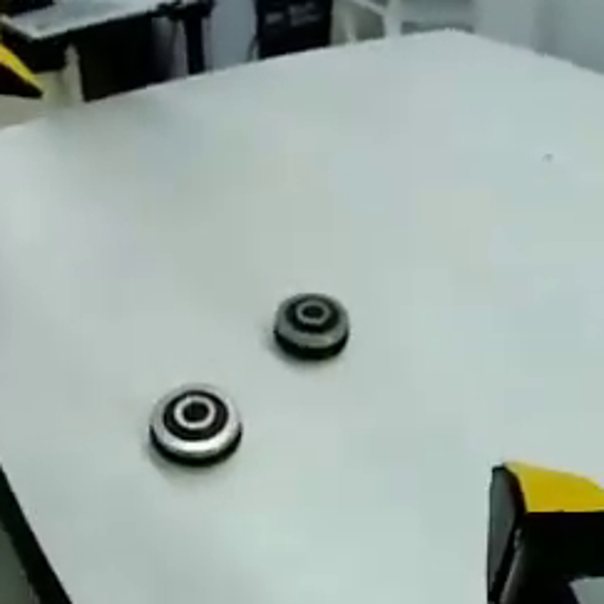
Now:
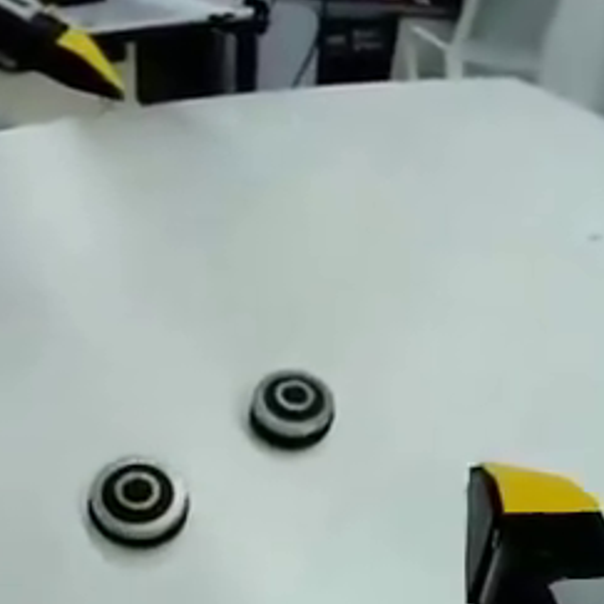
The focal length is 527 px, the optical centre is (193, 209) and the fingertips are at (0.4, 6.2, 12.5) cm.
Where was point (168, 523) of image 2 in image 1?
[227, 439]
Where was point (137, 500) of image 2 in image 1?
[197, 421]
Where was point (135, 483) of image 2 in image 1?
[192, 406]
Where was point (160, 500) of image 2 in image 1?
[216, 419]
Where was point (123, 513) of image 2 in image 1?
[184, 434]
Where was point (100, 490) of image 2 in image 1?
[161, 417]
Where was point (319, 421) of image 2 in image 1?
[337, 333]
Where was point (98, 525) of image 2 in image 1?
[161, 450]
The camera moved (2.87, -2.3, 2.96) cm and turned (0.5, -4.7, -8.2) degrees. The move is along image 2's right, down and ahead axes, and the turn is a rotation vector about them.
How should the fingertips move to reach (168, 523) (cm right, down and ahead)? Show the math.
In image 1: (227, 439)
Lens distortion: too large to triangulate
Estimated depth ~ 19.0 cm
Right of the camera ~ -1.0 cm
Down from the camera ~ 13.0 cm
Offset = (right, down, depth) - fingertips = (-1.0, 13.0, 19.0) - (0.4, 6.2, 12.5) = (-1.4, 6.8, 6.5) cm
Between the fingers? no
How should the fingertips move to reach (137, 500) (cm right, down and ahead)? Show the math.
In image 1: (197, 421)
Lens distortion: too large to triangulate
Estimated depth ~ 19.8 cm
Right of the camera ~ -2.4 cm
Down from the camera ~ 12.3 cm
Offset = (right, down, depth) - fingertips = (-2.4, 12.3, 19.8) - (0.4, 6.2, 12.5) = (-2.8, 6.1, 7.3) cm
Between the fingers? no
